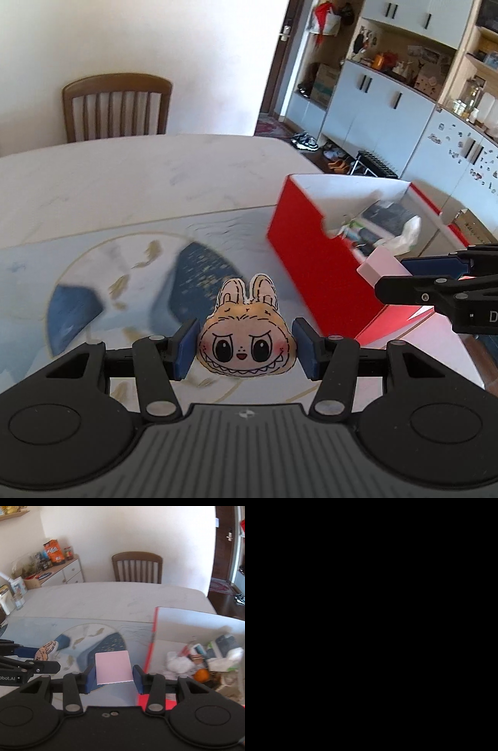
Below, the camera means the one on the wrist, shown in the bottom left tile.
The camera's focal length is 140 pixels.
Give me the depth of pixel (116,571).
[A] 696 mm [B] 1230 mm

B

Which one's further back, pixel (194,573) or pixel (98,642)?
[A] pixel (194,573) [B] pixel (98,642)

A

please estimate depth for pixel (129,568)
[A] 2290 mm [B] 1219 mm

B

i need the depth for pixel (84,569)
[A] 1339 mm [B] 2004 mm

A

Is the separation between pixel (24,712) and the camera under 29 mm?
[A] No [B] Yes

A

